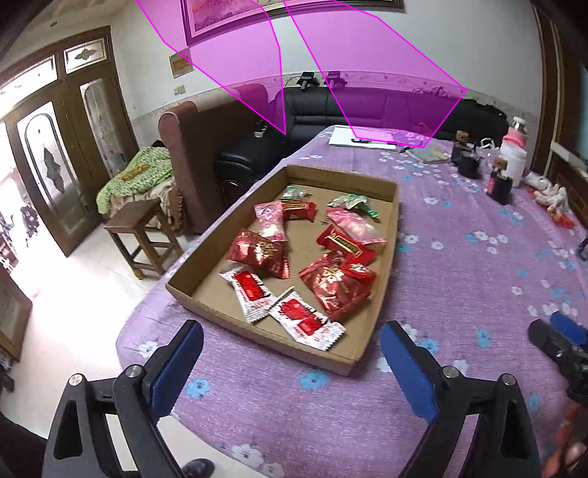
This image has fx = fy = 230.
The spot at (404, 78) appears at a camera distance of 49.6 in.
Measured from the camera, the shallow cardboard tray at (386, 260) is 9.1 in away.
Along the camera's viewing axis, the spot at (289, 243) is 11.8 in out.
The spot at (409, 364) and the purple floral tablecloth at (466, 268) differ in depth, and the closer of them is the spot at (409, 364).
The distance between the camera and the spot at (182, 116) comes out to 40.4 in.
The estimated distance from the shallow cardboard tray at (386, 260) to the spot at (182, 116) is 49.5 in.
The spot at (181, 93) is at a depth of 75.8 in.
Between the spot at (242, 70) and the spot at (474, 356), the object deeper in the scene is the spot at (242, 70).
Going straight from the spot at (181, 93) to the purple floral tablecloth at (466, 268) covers 107.0 in.
